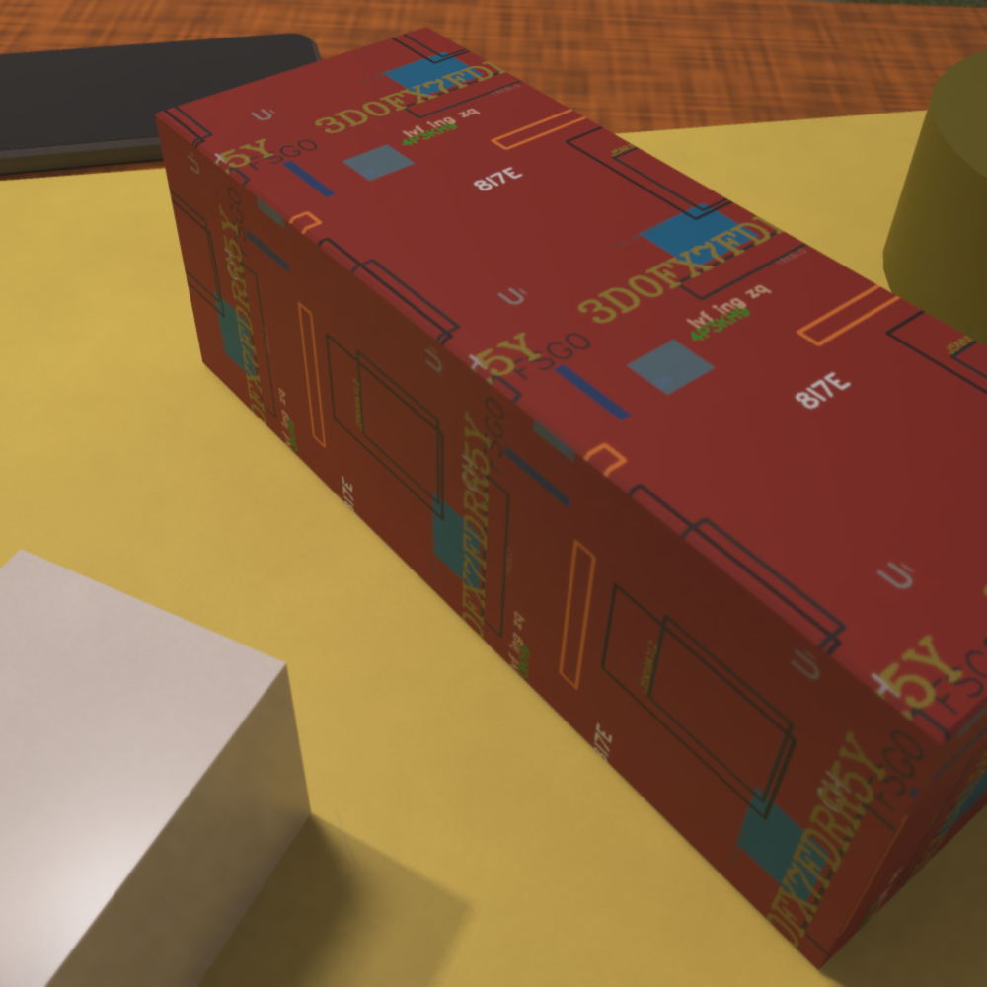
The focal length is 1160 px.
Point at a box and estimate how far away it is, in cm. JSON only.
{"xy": [621, 449], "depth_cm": 17.9}
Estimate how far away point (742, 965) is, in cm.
19.4
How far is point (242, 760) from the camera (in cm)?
17.6
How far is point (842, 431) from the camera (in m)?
0.183
